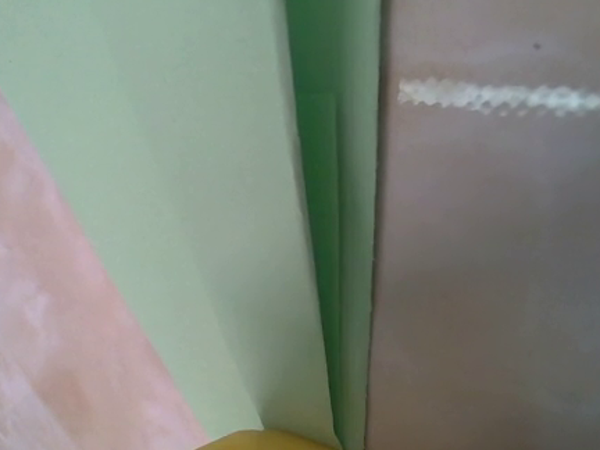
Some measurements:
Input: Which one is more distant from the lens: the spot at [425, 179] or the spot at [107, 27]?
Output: The spot at [107, 27]
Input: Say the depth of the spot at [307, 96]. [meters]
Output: About 0.072 m
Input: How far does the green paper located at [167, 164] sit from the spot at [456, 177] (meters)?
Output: About 0.048 m
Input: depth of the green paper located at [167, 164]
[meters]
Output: About 0.091 m
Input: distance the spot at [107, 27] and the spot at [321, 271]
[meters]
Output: About 0.056 m
